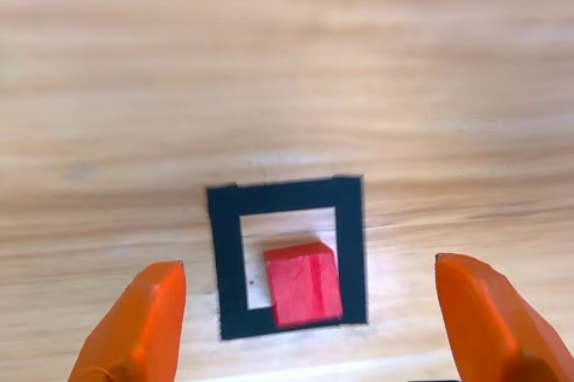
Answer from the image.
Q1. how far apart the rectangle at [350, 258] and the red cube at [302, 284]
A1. 2.1 inches.

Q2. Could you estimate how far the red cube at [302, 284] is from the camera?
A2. 11.2 inches.

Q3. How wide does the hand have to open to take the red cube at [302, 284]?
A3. 1.6 inches.

